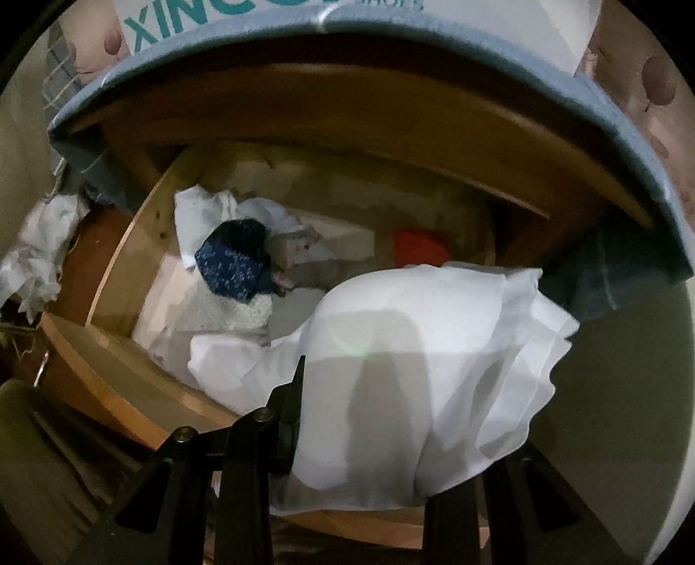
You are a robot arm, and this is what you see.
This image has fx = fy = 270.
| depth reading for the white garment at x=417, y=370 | 73 millimeters |
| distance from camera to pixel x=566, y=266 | 145 millimeters |
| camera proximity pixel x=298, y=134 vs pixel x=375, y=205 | pixel x=298, y=134 |
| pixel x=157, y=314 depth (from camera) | 263 millimeters |
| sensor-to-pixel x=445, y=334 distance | 76 millimeters |
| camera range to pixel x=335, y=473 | 65 millimeters |
